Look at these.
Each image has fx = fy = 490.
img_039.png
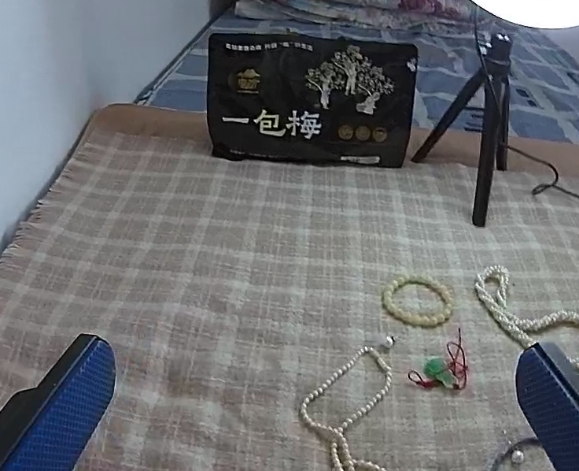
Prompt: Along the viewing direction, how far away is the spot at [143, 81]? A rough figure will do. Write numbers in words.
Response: seventy-seven centimetres

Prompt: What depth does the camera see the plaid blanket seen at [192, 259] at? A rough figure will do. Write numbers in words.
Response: forty-two centimetres

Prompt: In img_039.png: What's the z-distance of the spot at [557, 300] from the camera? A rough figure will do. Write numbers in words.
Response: forty centimetres

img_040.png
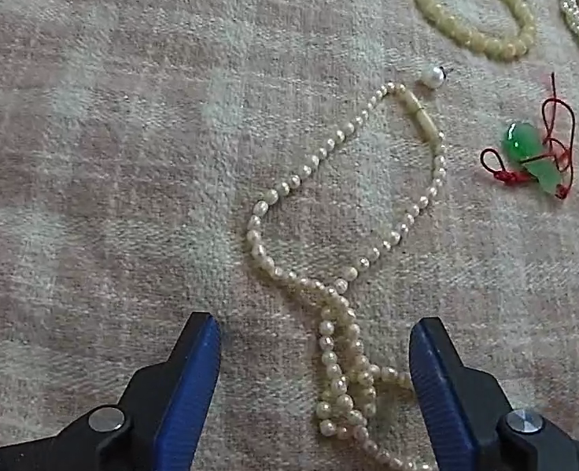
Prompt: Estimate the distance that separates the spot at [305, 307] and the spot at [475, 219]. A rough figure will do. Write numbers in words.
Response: six centimetres

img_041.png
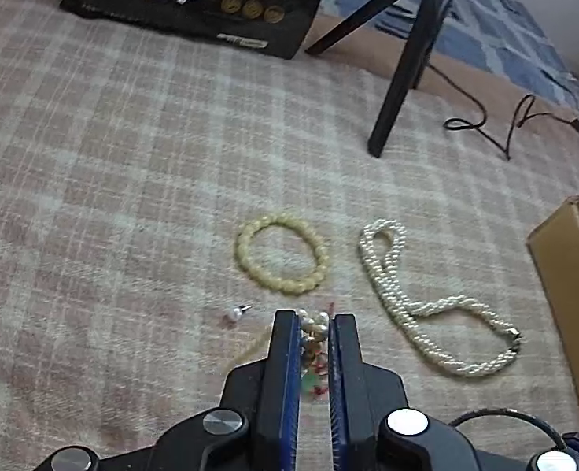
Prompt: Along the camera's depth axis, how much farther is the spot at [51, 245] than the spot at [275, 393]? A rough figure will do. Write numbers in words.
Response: seventeen centimetres

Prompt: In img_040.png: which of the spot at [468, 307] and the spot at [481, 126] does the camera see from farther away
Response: the spot at [481, 126]

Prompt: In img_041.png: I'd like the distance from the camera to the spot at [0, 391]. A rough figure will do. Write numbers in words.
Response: twenty centimetres

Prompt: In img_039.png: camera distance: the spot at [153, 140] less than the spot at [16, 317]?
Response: no

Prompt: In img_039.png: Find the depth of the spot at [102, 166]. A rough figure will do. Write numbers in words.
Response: fifty-three centimetres

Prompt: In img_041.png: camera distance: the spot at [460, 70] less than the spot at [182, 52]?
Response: no

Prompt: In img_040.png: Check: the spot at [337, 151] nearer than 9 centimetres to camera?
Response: no

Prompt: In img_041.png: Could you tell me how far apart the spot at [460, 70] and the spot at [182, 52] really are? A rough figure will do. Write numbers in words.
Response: thirty-five centimetres

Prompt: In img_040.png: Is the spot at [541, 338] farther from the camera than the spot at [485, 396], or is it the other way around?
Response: the spot at [541, 338]

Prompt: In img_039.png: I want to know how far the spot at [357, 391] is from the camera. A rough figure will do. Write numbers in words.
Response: thirty-three centimetres

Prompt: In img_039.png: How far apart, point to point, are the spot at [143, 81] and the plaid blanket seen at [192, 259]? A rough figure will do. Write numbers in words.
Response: forty-eight centimetres

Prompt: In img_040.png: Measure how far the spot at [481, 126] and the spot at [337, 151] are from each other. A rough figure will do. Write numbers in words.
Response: six centimetres

